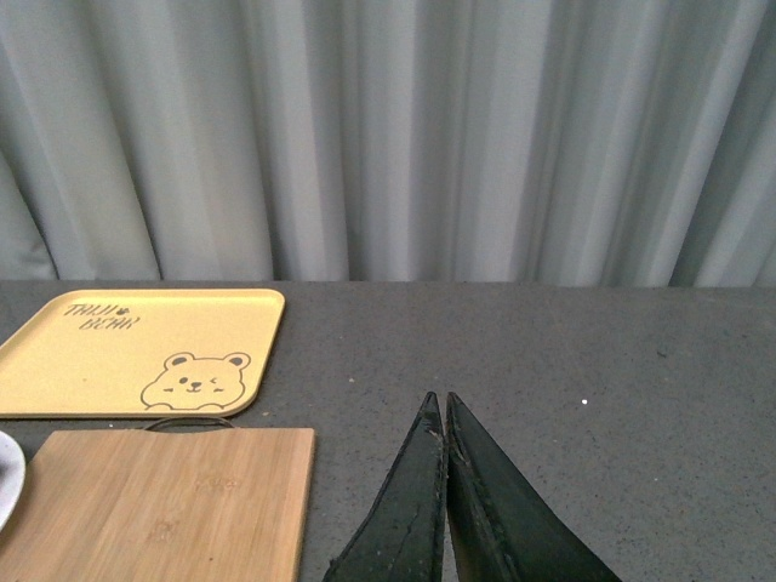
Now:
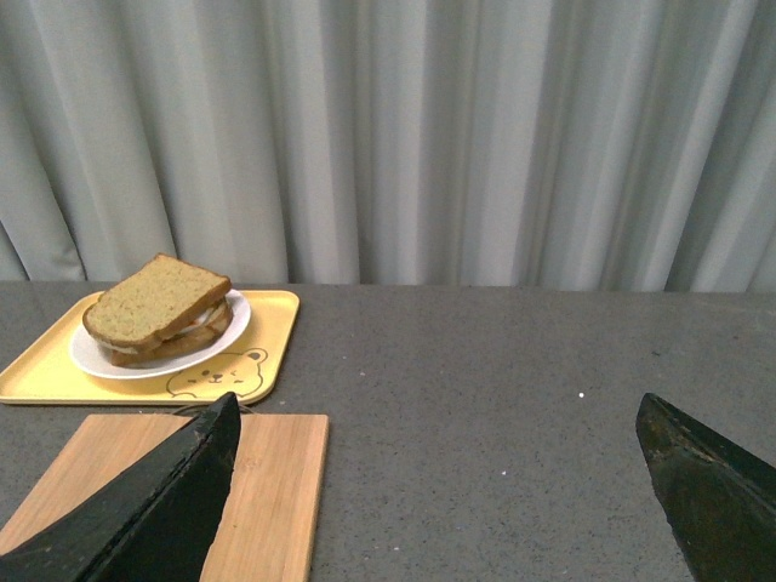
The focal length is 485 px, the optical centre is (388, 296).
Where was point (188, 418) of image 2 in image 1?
[163, 435]
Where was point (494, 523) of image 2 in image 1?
hidden
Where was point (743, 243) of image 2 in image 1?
[751, 236]
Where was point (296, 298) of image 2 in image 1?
[281, 297]
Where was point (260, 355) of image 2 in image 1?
[242, 361]
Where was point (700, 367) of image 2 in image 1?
[708, 370]
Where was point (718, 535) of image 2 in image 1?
on the gripper
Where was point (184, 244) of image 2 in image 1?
[162, 240]
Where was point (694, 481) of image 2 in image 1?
on the gripper
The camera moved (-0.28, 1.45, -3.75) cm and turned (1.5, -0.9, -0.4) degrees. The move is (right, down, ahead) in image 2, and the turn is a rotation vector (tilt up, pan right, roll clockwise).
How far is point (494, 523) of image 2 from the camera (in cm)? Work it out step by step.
Match in image 1: hidden, so can't triangulate
Depth ≈ 38.9 cm
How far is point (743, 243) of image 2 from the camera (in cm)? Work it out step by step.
Match in image 1: (751, 236)
Lens distortion: small
With the camera's turn undone = (751, 236) rotated by (-1.5, 0.9, 0.4) degrees = (762, 251)
Parallax in x = 762 − 743 = 19 px
Pixels from centre = 762 − 388 = 374 px
Depth = (focal length × move right − pixels from centre × move ahead) ÷ parallax = (485 × (-0.28) − 374 × (-3.75)) ÷ 19 = (-135.8 − (-1402.5)) ÷ 19 = 1266.7 ÷ 19 = 66.7 cm
